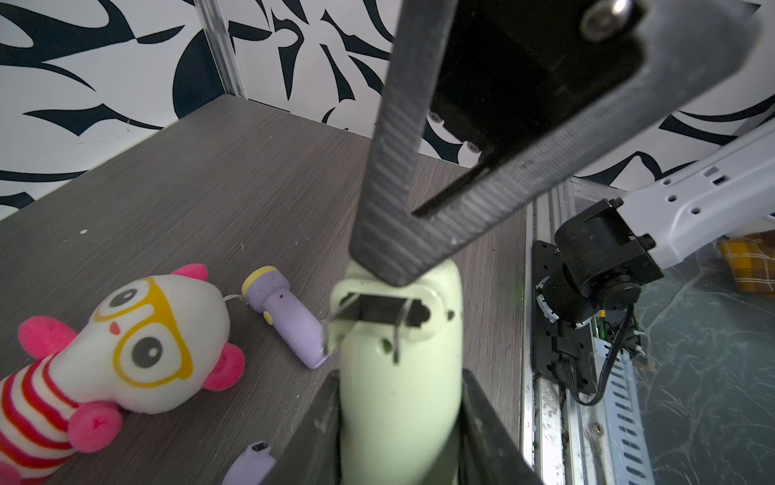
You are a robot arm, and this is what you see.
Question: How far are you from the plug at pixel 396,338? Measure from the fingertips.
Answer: 44 mm.

